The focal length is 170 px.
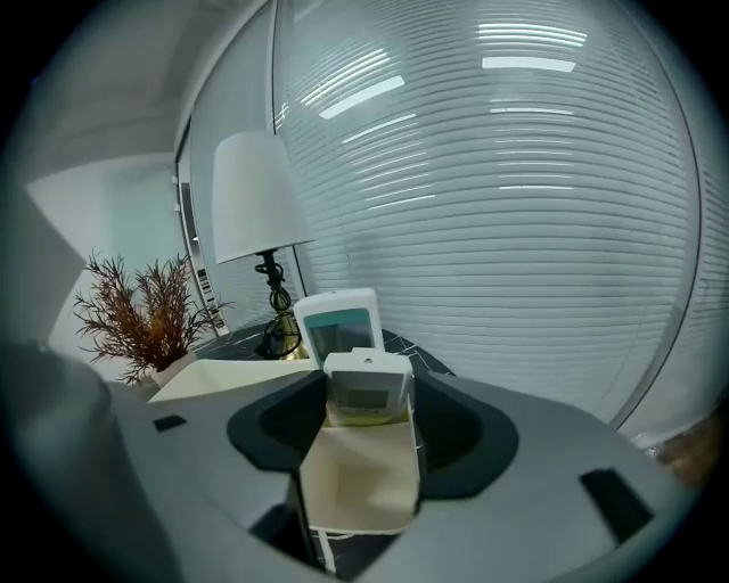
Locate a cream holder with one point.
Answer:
(355, 484)

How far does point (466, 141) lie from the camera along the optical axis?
20.7 cm

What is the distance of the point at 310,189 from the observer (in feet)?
1.240

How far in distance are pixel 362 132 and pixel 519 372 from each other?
618 millimetres

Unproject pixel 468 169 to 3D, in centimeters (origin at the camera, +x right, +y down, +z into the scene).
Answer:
(16.4, -19.9, 22.4)

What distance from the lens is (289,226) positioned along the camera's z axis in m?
0.196

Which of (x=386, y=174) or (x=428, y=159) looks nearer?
(x=428, y=159)

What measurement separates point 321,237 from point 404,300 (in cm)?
25.7

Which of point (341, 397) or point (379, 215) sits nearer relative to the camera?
point (341, 397)

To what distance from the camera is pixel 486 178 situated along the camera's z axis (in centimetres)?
21.6

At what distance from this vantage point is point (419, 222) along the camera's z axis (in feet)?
0.974

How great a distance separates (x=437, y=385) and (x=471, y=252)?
0.275m

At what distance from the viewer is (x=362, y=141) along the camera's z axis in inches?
11.08

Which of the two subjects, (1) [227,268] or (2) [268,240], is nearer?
(2) [268,240]

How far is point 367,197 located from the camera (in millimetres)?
324

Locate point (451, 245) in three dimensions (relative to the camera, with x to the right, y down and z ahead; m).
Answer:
(0.148, -0.080, 0.285)

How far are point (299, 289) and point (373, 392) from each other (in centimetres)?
46.2

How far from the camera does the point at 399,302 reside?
1.248ft
